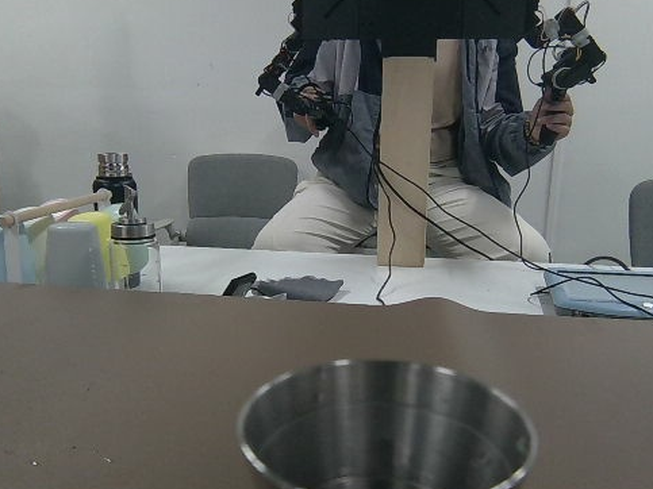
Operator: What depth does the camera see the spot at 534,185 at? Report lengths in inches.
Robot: ~97.3in
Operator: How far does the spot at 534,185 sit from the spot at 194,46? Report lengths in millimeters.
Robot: ~1444mm
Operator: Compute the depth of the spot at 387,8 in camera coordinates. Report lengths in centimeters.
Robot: ~115.5cm
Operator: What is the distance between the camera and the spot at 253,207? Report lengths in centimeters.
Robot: ~245.9cm
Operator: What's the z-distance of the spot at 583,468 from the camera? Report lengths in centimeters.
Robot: ~35.2cm
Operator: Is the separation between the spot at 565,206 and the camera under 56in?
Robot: nope
